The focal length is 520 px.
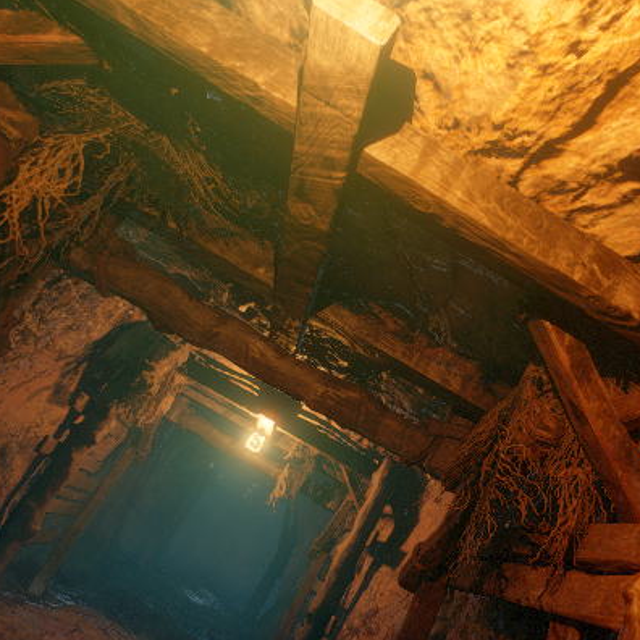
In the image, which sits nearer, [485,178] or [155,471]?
[485,178]

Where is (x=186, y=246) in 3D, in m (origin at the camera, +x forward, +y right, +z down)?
(4.42, -1.04, -0.55)

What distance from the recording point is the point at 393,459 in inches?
306

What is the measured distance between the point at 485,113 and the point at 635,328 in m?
1.21

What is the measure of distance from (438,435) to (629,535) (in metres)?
2.12

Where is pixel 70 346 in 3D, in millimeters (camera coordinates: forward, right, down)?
(7008, -3166, 406)

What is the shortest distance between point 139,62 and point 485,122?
2155 mm

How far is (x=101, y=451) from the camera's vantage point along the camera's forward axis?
9739 mm

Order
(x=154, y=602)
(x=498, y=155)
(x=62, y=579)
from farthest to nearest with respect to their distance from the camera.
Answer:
(x=154, y=602) > (x=62, y=579) > (x=498, y=155)

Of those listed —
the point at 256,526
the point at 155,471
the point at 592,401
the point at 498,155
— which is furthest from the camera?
the point at 256,526

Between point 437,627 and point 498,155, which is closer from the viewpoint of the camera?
point 498,155

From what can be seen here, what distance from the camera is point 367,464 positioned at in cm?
810

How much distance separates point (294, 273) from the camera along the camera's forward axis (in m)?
3.57

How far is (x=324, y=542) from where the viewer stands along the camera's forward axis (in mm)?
9405

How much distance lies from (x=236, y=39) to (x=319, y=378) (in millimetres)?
2682

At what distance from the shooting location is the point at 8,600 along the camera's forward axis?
25.7ft

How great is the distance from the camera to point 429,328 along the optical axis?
4.31m

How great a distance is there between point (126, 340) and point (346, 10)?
669 cm

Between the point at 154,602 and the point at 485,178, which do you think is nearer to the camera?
the point at 485,178

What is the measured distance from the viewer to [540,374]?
335 centimetres

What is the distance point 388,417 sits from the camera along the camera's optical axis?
4495mm

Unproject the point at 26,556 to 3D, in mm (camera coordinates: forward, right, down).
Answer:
(10298, -5794, 4767)

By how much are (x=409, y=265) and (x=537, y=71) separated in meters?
1.81
